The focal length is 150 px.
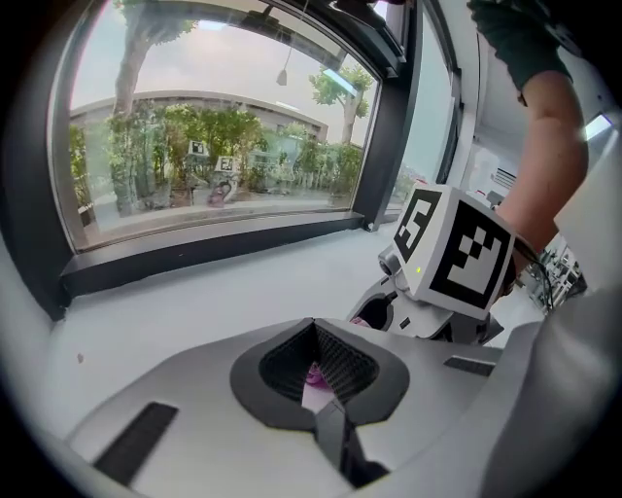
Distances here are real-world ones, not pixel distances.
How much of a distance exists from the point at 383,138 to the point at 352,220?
13.06 inches

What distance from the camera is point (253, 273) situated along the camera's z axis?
0.257 metres

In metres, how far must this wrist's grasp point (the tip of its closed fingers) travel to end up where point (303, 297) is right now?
0.134

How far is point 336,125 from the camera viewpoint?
38.6cm

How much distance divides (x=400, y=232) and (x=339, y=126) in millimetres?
475

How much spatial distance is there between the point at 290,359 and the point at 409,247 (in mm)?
104

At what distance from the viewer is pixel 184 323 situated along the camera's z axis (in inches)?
5.76

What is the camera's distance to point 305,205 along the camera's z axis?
46.2 centimetres

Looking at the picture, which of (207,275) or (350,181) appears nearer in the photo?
(207,275)

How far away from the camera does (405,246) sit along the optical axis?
3.77 inches

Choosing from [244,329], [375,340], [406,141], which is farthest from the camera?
[406,141]

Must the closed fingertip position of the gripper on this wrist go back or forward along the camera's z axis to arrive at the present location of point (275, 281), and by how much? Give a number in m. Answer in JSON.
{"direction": "forward", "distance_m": 0.145}

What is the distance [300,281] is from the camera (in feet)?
0.877

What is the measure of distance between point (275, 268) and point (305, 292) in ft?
0.254

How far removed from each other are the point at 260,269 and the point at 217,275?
8.0 cm

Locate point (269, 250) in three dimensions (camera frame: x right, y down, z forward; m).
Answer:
(-0.096, 0.005, 0.328)

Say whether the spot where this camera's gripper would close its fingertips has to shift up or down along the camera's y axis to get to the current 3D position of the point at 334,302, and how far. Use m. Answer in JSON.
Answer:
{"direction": "down", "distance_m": 0.040}

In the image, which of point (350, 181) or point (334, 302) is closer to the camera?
point (334, 302)

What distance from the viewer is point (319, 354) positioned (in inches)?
3.60

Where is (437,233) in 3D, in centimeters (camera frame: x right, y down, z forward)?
(6.5, -0.7, 6.2)

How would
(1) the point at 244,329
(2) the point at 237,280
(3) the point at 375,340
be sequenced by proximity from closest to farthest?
(3) the point at 375,340 < (1) the point at 244,329 < (2) the point at 237,280

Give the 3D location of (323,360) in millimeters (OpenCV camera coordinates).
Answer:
(8, 78, 87)

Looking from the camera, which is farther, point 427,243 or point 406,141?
point 406,141

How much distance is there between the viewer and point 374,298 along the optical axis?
15.0 centimetres

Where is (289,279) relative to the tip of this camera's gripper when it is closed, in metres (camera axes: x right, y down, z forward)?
(-0.049, 0.004, 0.155)

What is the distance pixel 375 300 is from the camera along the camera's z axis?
0.149 metres

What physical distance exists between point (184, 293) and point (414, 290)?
0.283 m
